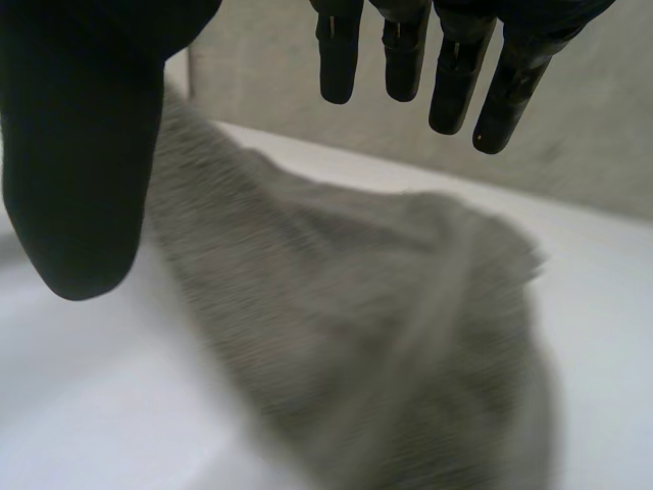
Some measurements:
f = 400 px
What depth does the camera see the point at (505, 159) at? 65.9 cm.
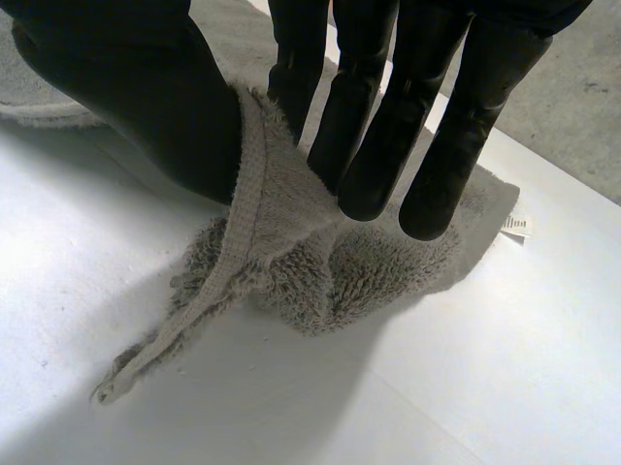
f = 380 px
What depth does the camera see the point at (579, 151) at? 54.7 cm.
